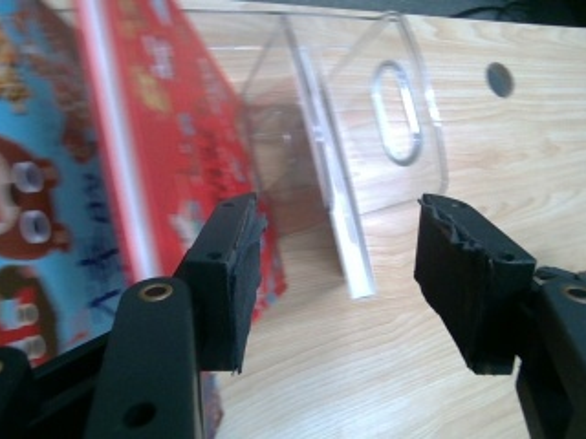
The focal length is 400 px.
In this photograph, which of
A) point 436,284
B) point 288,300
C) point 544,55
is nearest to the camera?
point 436,284

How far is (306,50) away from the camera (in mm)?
268

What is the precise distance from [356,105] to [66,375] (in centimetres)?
41.0

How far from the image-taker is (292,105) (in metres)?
0.40

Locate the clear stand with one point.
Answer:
(387, 117)

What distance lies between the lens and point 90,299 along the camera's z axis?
0.554 ft

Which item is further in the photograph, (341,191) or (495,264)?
(341,191)

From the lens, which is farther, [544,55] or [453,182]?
[544,55]

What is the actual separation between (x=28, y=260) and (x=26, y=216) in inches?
0.62

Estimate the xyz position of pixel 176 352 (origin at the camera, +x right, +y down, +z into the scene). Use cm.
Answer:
(-1.7, 1.9, 5.7)

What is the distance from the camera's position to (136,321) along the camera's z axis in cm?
6.4

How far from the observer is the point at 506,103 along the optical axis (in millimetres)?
519

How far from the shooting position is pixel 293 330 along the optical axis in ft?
1.20

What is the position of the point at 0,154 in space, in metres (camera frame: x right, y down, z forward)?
(-0.098, -0.022, 0.134)

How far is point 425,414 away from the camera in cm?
40.2

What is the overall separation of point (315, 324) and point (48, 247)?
0.880ft

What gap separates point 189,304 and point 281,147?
334 mm

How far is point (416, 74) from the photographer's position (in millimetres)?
277
